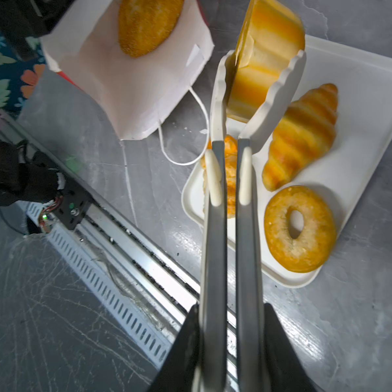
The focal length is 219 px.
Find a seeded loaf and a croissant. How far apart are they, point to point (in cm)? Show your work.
Seeded loaf: pixel (149, 24), depth ≈ 34.0 cm
Croissant: pixel (302, 136), depth ≈ 26.6 cm
Offset in the image plane ≈ 27.8 cm
Depth offset = 34.0 - 26.6 = 7.4 cm
Total distance = √(offset in the image plane² + depth offset²) = √(27.8² + 7.4²) = 28.8 cm
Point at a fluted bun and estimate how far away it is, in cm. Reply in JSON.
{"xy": [265, 50], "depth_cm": 14.8}
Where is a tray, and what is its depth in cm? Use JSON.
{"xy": [376, 85], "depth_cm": 29.1}
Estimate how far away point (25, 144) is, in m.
0.488
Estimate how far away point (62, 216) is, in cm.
42.4
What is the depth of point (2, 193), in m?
0.337
